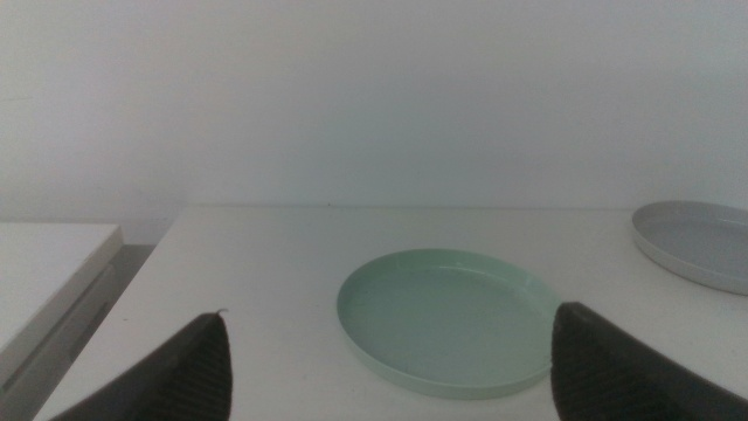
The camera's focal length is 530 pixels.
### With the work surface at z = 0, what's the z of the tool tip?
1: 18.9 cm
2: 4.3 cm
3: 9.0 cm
1

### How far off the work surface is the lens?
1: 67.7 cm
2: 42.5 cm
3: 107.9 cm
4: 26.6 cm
4

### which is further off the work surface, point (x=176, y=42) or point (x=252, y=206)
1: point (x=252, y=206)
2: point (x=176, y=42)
2

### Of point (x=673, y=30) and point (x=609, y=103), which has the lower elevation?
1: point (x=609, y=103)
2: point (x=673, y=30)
1

